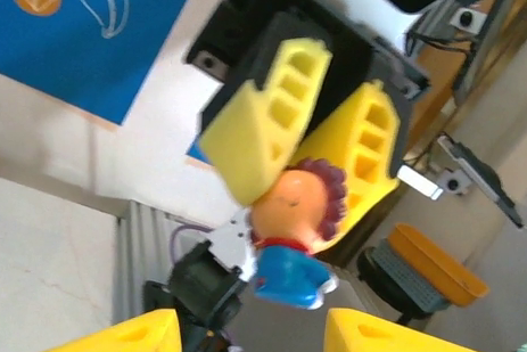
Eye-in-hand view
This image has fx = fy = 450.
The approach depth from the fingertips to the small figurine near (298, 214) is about 0.046 meters.
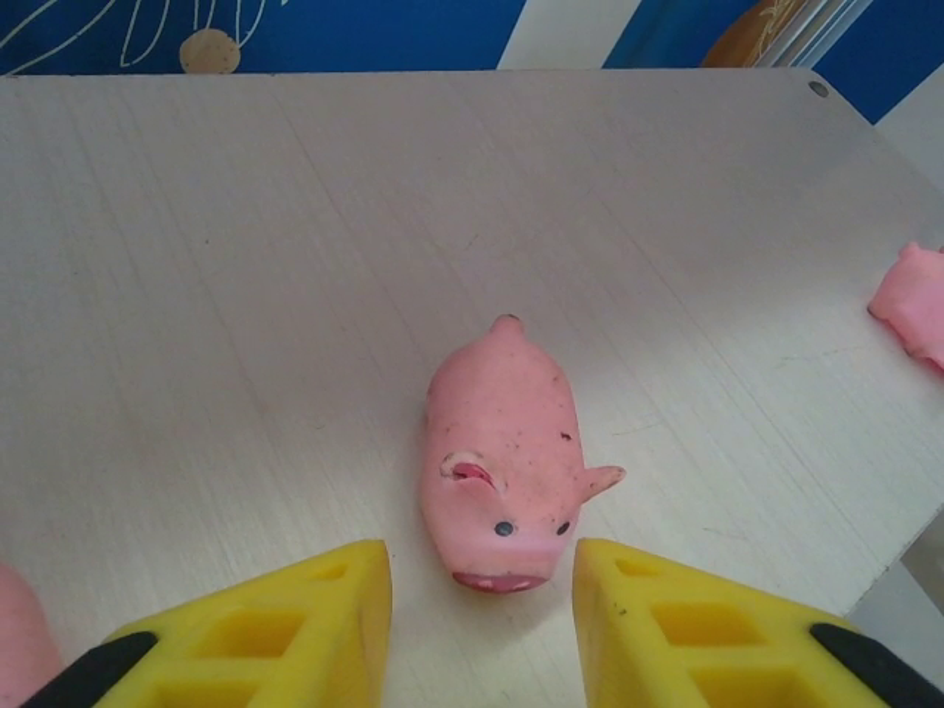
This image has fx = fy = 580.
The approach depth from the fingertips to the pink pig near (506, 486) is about 0.008 meters.
